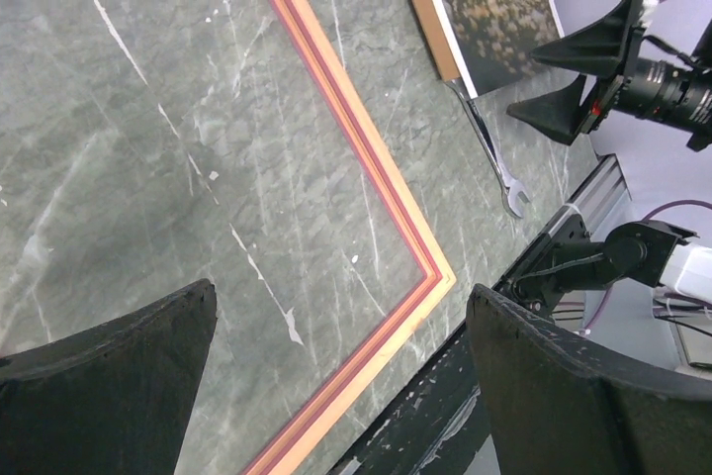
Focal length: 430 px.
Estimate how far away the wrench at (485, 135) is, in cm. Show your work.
True size ≈ 18.7 cm
Endpoints: (459, 79), (522, 212)
Apparent size = √((522 − 459)² + (212 − 79)²) = 147 px
Depth = focal length × true size ÷ apparent size = 430 × 18.7 ÷ 147 = 54.7 cm
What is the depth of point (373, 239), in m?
0.406
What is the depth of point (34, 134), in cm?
25.6
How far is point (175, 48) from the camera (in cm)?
31.1
